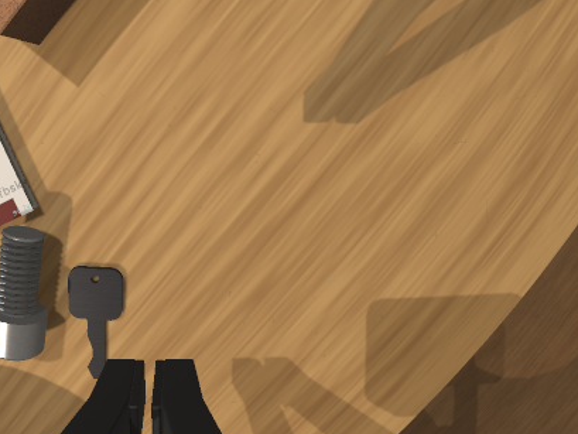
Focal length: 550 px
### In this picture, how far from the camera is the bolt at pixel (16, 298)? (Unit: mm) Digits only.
218

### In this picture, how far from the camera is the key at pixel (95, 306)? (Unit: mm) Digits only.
246

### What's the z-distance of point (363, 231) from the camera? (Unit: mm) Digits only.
265

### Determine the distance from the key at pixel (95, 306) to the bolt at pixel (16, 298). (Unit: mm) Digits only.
40

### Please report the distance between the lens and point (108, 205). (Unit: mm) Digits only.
240

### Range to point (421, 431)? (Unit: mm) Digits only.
742

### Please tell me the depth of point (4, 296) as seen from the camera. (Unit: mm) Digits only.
217

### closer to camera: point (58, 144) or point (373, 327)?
point (58, 144)

